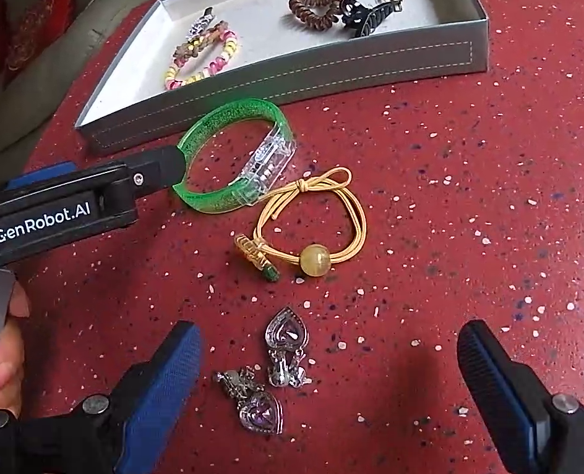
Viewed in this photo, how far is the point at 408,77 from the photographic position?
0.198 m

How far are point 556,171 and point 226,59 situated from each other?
0.238 m

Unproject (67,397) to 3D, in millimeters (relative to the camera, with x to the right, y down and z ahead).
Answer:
(-136, 96, 185)

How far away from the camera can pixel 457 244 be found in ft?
0.487

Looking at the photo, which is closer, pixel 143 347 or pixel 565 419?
pixel 565 419

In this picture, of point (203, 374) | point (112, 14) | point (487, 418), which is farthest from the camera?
point (112, 14)

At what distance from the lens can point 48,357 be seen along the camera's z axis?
0.205m

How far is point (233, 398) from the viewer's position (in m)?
0.151

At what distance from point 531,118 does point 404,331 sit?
128 millimetres

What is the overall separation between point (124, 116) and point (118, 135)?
0.023 m

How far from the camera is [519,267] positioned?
0.133m

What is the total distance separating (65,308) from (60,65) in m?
0.923

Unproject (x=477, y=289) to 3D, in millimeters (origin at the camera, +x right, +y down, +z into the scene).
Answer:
(73, 21, 137)

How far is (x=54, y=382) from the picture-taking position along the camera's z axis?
0.194 meters

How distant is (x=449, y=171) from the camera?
16.6 cm

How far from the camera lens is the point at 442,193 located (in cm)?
16.2

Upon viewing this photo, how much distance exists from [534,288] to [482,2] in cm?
22.3

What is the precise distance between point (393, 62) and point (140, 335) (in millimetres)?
201

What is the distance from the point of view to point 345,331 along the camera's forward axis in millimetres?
149

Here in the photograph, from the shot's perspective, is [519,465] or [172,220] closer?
[519,465]

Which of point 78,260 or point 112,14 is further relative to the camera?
point 112,14

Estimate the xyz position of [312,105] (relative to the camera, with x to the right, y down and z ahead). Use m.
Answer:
(0.011, -0.079, 0.219)

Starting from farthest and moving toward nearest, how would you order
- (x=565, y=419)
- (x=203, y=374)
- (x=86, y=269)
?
(x=86, y=269) → (x=203, y=374) → (x=565, y=419)
